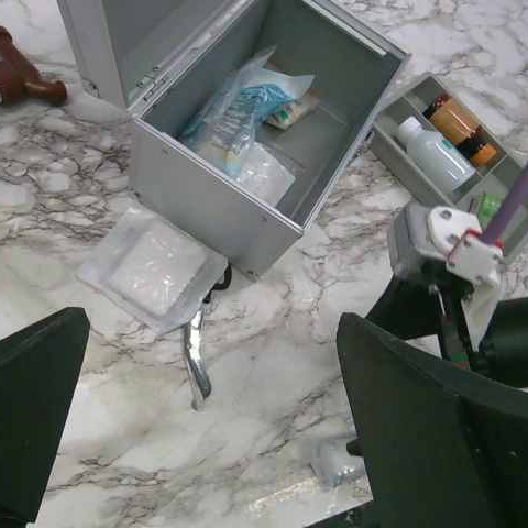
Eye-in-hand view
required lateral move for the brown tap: left
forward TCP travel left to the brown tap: 32.2 centimetres
